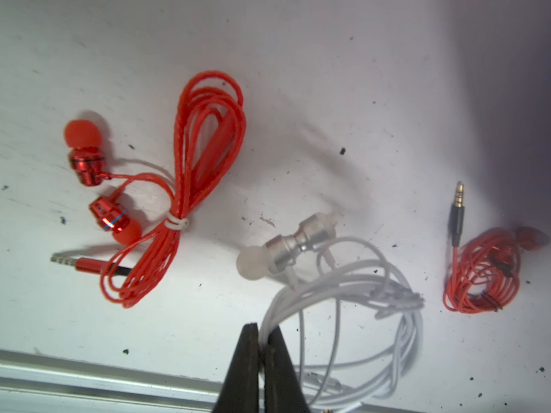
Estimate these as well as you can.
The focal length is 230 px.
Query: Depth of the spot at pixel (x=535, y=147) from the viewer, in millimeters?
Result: The depth is 156 mm.
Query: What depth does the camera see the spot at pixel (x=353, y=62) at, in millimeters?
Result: Somewhere near 108 mm.
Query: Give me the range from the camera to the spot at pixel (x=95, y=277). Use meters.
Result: 0.113 m or so.
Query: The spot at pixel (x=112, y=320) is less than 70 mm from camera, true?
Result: no
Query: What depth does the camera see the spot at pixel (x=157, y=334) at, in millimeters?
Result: Depth: 136 mm.
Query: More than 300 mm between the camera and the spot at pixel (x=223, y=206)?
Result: no
